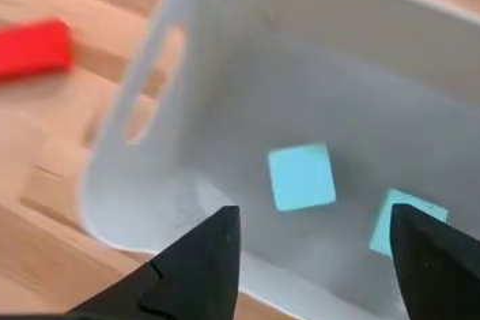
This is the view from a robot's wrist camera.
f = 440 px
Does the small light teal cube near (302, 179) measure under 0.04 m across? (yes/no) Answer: yes
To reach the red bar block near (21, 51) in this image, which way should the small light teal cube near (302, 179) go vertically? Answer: up
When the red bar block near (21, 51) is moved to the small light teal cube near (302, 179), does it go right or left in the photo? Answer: right
